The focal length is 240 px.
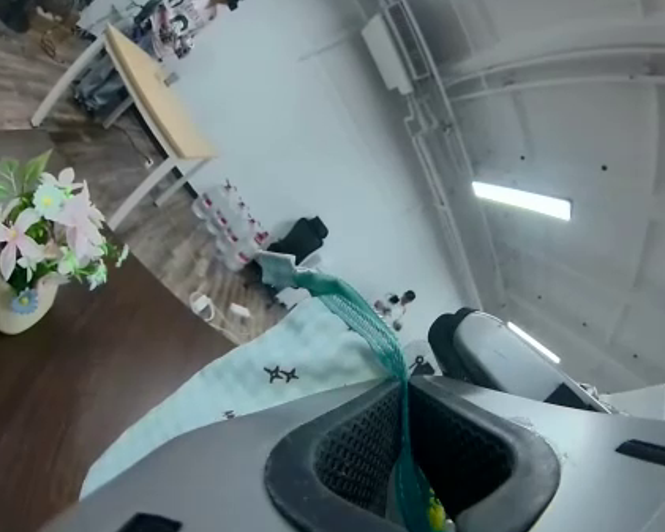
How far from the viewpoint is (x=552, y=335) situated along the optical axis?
364.4 centimetres

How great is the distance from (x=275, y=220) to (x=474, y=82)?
9.990 ft

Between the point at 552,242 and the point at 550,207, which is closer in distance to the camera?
the point at 550,207

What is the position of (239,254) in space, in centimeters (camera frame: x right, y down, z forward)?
(-103.2, -11.7, 268.4)

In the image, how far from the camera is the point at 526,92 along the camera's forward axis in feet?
5.166

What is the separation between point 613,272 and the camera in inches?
65.86

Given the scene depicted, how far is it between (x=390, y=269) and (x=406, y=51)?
3.120 metres

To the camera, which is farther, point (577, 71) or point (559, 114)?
point (559, 114)

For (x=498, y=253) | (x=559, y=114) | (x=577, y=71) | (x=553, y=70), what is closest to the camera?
(x=577, y=71)

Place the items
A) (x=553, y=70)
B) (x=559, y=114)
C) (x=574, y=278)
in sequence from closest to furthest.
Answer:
(x=553, y=70), (x=559, y=114), (x=574, y=278)

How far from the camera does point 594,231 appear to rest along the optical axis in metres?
1.726

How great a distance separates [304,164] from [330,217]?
2.604 ft

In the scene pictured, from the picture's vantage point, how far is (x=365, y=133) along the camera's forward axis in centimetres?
301.5

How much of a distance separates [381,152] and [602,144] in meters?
2.714

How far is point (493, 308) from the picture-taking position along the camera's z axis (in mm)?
4685

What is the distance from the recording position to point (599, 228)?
1.642 meters

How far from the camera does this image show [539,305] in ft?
11.844

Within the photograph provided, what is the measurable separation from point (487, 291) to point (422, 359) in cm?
206.5

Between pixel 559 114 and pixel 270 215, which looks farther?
pixel 270 215

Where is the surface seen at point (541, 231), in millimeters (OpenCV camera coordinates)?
(3007, -517, 2617)

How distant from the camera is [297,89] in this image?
8.618 ft

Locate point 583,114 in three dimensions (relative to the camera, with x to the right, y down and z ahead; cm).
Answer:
(217.2, -143.8, 115.8)

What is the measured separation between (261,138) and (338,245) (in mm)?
1777
